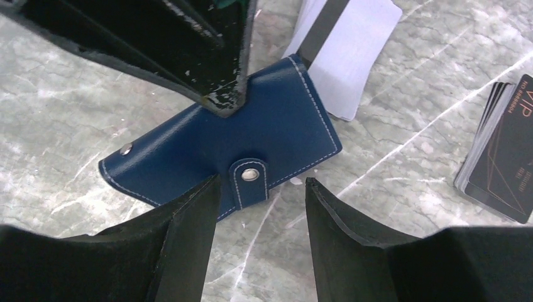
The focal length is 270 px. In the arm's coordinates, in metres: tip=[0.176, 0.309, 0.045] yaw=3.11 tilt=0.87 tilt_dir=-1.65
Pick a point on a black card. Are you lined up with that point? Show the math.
Black card: pixel (500, 185)
Spot straight below the gripper: (260, 183)
Gap right in the image ≈ 0.167 m
Gap up in the image ≈ -0.006 m
Image right, in the arm's axes = (cos(yaw), sin(yaw)) = (cos(3.11), sin(3.11)) = (-1.000, 0.032)
Image up, in the arm's axes = (-sin(yaw), cos(yaw)) = (-0.032, -1.000)
Move = gap right * image right + gap up * image up = 0.167 * (-1.000, 0.032) + (-0.006) * (-0.032, -1.000) = (-0.167, 0.011) m
Goal = tip + move = (0.176, 0.309) + (-0.167, 0.011) = (0.009, 0.320) m
Length of the move = sqrt((-0.167)^2 + 0.011^2) = 0.167 m
Lined up (within 0.02 m)? 0.167 >= 0.02, so no
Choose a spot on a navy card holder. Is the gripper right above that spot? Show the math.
Navy card holder: pixel (258, 146)
Spot straight below the gripper: (260, 183)
Gap right in the image ≈ -0.001 m
Gap up in the image ≈ 0.021 m
Image right, in the arm's axes = (cos(yaw), sin(yaw)) = (cos(3.11), sin(3.11)) = (-1.000, 0.032)
Image up, in the arm's axes = (-sin(yaw), cos(yaw)) = (-0.032, -1.000)
Move = gap right * image right + gap up * image up = -0.001 * (-1.000, 0.032) + 0.021 * (-0.032, -1.000) = (0.000, -0.021) m
Goal = tip + move = (0.176, 0.309) + (0.000, -0.021) = (0.176, 0.288) m
Length of the move = sqrt(0.000^2 + (-0.021)^2) = 0.021 m
Lined up (within 0.02 m)? 0.021 >= 0.02, so no
